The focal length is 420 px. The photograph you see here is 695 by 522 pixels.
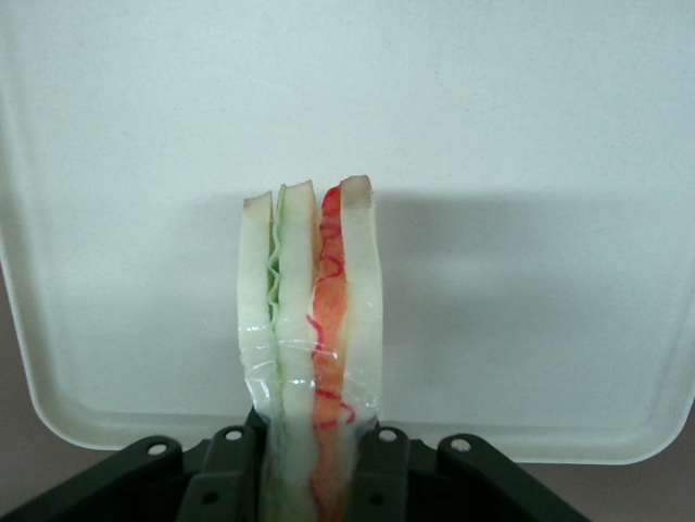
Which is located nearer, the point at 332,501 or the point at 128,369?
the point at 332,501

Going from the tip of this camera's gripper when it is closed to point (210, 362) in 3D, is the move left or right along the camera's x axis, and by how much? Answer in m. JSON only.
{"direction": "left", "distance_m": 0.067}

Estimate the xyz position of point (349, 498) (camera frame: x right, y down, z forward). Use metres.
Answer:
(0.000, 0.048, 0.086)

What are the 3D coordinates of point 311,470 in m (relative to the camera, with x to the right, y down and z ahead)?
(-0.010, 0.050, 0.104)

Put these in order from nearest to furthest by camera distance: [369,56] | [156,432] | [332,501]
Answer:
[332,501]
[369,56]
[156,432]

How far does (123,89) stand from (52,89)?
32mm

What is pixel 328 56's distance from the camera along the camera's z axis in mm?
188

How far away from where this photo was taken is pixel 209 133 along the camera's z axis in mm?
199

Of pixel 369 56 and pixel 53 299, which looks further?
pixel 53 299

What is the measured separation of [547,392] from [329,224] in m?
0.189

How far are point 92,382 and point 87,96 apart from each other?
0.510 feet

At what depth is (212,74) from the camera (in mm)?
191

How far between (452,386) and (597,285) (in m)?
0.097

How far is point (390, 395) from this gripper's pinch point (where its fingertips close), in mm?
93

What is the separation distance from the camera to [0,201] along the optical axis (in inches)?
8.19

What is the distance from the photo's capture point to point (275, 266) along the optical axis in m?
0.127

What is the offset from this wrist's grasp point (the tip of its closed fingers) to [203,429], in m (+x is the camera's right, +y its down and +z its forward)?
(-0.076, 0.045, 0.089)

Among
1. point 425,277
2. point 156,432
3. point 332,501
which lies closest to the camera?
point 332,501

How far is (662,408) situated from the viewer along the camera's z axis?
249 mm

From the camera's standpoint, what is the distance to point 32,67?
0.620 feet

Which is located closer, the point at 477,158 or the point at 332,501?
the point at 332,501

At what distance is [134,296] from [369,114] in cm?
15.5

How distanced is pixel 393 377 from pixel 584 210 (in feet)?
0.443

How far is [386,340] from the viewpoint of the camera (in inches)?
9.23

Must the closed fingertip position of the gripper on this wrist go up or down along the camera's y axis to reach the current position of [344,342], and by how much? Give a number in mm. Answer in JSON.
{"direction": "up", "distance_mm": 31}

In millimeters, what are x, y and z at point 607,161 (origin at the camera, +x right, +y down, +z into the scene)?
(125, -51, 204)

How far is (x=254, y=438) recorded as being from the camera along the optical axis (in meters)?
0.111
